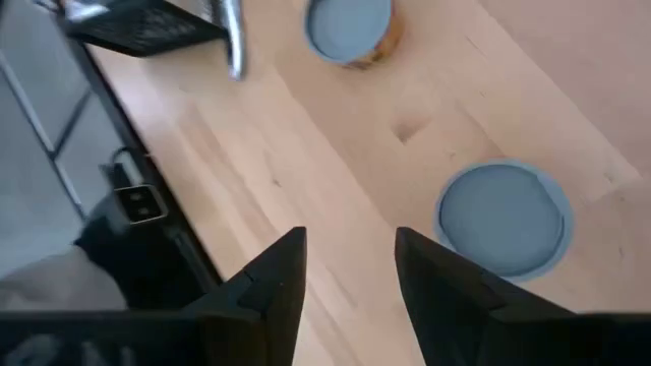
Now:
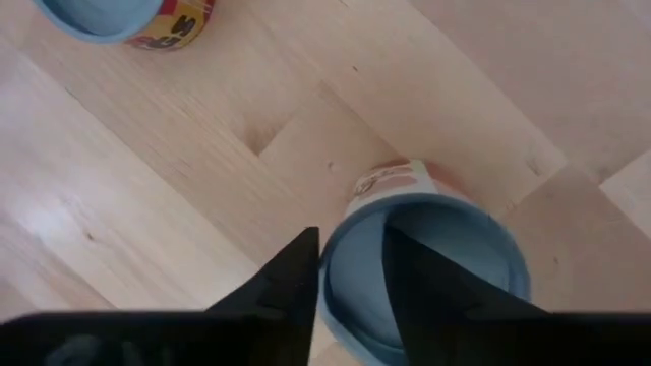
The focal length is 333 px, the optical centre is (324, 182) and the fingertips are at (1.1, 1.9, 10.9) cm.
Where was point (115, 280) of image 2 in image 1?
[282, 214]
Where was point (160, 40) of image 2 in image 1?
[361, 63]
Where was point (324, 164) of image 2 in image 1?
[448, 153]
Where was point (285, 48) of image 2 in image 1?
[435, 76]
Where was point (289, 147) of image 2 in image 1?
[425, 139]
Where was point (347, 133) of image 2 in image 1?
[468, 135]
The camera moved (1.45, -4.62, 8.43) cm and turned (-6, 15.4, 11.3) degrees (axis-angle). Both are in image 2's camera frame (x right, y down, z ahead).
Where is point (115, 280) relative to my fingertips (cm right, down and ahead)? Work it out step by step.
In image 1: (282, 214)
Lens distortion: small
Without the rotation = (282, 214) rotated by (6, -15.4, -11.3) degrees = (191, 197)
Disparity in y = 197 − 280 = -83 px
Pixels from centre = 197 − 182 = 15 px
Depth = (focal length × move down − pixels from centre × move ahead) / disparity = (333 × (-4.62) − 15 × 8.43) / (-83) = (-1538.46 − 126.45) / (-83) = -1664.91 / (-83) = 20.1 cm
Right of the camera ≈ -12.8 cm
Down from the camera ≈ 6.0 cm
From the fingertips = (right, down, depth) − fingertips = (-12.8, 6.0, 20.1) − (1.1, 1.9, 10.9) = (-13.9, 4.1, 9.2) cm
Between the fingers? no
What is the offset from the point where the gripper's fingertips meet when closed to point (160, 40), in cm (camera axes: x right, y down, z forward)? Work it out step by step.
In image 1: (361, 63)
Lens distortion: small
Without the rotation = (361, 63) rotated by (6, -15.4, -11.3) degrees = (242, 23)
Disparity in x = 242 − 160 = 82 px
Pixels from centre = 242 − 324 = -82 px
Depth = (focal length × move right − pixels from centre × move ahead) / disparity = (333 × 1.45 − (-82) × 8.43) / 82 = (482.85 − (-691.26)) / 82 = 1174.11 / 82 = 14.3 cm
Right of the camera ≈ -7.2 cm
Down from the camera ≈ -6.2 cm
From the fingertips = (right, down, depth) − fingertips = (-7.2, -6.2, 14.3) − (1.1, 1.9, 10.9) = (-8.3, -8.1, 3.4) cm
Between the fingers? no
